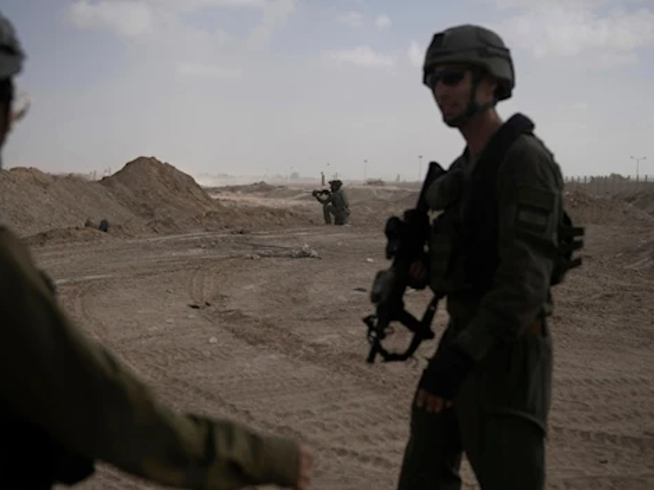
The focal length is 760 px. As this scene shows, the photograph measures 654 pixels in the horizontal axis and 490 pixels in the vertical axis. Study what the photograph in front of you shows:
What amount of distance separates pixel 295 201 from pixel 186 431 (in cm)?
4238

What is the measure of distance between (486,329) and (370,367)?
14.0 feet

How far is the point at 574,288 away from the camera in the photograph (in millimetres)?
11371

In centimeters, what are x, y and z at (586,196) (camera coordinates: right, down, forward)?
(1007, -189, 2948)

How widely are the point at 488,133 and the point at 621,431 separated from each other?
3.42 meters

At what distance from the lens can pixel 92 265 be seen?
1341 cm

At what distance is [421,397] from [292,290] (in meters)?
8.40

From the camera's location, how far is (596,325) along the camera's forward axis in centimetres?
896

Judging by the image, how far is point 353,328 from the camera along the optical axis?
28.0ft

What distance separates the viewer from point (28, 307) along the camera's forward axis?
3.93ft

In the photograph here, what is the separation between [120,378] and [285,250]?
580 inches

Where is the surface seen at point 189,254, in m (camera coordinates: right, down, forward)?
(-2.80, 0.20, 15.34)

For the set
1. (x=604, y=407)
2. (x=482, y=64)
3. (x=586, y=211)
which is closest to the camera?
(x=482, y=64)

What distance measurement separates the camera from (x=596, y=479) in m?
4.54

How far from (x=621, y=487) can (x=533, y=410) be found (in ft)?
7.49

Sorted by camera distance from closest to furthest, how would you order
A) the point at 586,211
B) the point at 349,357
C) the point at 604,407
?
the point at 604,407 < the point at 349,357 < the point at 586,211

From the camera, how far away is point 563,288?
11.4m

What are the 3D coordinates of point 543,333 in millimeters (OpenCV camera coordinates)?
(767, 315, 2688)

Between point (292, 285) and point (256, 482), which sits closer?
point (256, 482)

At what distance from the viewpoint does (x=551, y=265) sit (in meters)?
2.56

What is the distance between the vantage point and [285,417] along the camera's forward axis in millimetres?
5527

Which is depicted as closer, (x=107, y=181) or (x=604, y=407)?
(x=604, y=407)

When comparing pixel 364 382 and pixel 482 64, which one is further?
pixel 364 382
